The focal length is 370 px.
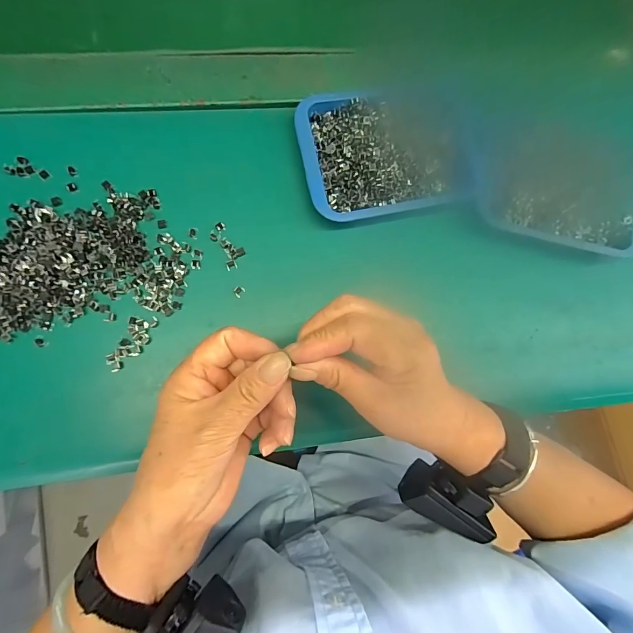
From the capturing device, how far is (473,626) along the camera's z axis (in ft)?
0.67

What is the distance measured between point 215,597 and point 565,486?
24.2 centimetres

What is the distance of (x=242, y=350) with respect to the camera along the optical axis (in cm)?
22.0

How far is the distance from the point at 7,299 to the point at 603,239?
19.52 inches

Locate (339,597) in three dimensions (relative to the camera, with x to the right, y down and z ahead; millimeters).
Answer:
(14, 165, 220)

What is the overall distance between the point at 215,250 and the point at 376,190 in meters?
0.15

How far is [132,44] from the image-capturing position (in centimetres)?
35.2

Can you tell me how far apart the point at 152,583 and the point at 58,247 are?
0.25m

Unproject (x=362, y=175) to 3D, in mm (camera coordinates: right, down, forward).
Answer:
(40, -121, 324)

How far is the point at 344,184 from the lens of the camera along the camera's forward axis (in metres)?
0.32

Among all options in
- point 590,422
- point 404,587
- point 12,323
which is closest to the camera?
point 404,587

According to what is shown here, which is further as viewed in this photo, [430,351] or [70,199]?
[70,199]

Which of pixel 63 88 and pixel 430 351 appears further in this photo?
pixel 63 88

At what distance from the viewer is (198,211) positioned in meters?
0.32

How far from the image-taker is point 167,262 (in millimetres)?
310

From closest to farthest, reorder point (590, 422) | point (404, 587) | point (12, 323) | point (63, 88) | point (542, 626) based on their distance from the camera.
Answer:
point (542, 626)
point (404, 587)
point (12, 323)
point (63, 88)
point (590, 422)

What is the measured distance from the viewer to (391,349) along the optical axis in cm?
20.2

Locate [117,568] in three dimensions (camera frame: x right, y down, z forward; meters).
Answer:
(-0.107, 0.136, 0.202)

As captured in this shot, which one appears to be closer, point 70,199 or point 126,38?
point 70,199

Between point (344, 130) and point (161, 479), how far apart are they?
0.30 meters

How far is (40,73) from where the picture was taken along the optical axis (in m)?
0.32

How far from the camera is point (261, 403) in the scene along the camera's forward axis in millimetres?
205

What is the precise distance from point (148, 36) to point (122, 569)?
0.43 m
